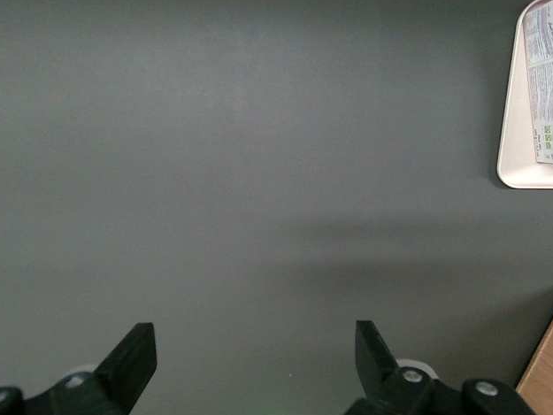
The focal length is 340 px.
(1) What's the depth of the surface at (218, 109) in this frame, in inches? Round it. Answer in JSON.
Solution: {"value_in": 21}
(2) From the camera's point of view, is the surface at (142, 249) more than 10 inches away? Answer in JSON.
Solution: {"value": true}
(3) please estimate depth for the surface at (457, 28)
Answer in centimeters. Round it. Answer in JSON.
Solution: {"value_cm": 49}
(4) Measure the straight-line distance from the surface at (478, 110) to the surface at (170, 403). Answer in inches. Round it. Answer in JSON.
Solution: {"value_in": 29}
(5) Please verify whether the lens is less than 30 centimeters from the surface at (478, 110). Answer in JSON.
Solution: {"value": false}
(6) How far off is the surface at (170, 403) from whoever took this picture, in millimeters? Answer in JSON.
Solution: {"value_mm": 655}
